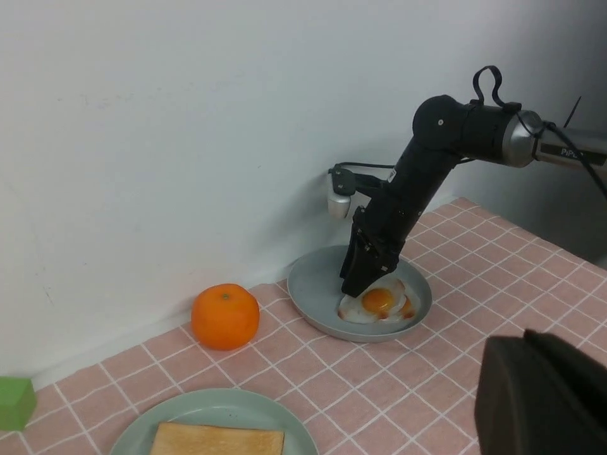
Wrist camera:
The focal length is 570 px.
(1) Please tell me whether pixel (377,32) or pixel (271,50) is farther from the camera. Reply in plain English.
Solution: Probably pixel (377,32).
(2) Could you estimate how far pixel (525,286) is from the camera? Reply in plain English.
Solution: Roughly 31.4 inches.
(3) Pixel (408,317) closer than pixel (284,52)?
Solution: nope
(4) Compute the depth of pixel (287,115) in camera coordinates. Reply in plain English.
Solution: Close to 25.2 inches.
(5) I want to know how far pixel (363,137) is from the camera. Reply in plain English.
Solution: It's 29.3 inches away.
(6) what is distance between pixel (408,317) and pixel (377,32)
Reply in plain English.
Solution: The distance is about 13.5 inches.
(7) Give me the direct distance from pixel (284,52) to pixel (271,50). Reply in plain English.
Solution: The distance is about 0.7 inches.
